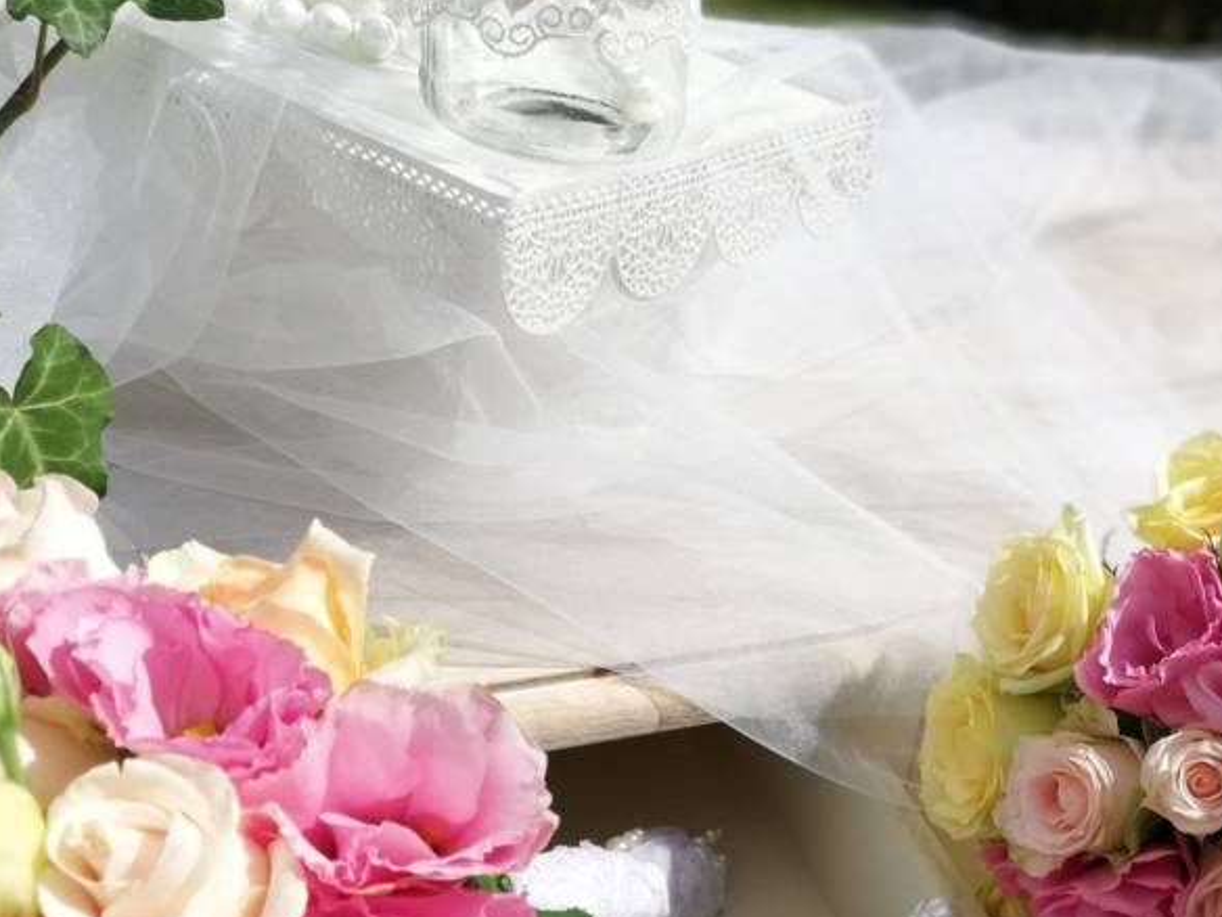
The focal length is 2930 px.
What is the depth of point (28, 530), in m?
0.74
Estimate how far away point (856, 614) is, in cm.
89.3
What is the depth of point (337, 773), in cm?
71.5
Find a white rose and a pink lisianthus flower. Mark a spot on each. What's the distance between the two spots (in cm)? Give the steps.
White rose: at (157, 876), depth ≈ 68.3 cm
Pink lisianthus flower: at (162, 668), depth ≈ 71.8 cm
Offset in the image plane ≈ 5.1 cm
Depth offset = 71.8 - 68.3 = 3.5 cm
Total distance = √(offset in the image plane² + depth offset²) = √(5.1² + 3.5²) = 6.2 cm
